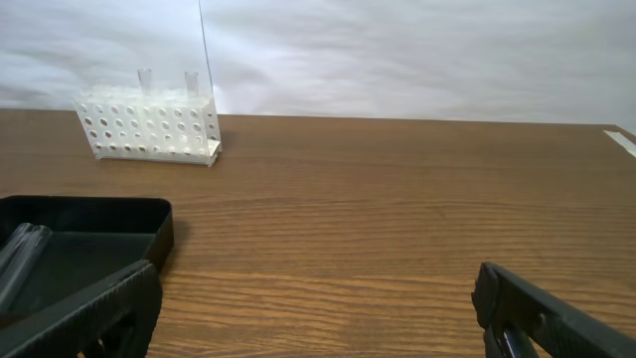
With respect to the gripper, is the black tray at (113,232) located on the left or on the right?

left

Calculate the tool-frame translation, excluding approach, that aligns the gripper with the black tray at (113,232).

left by 0.220 meters; down by 0.137 meters

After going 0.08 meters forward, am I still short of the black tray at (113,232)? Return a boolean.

true

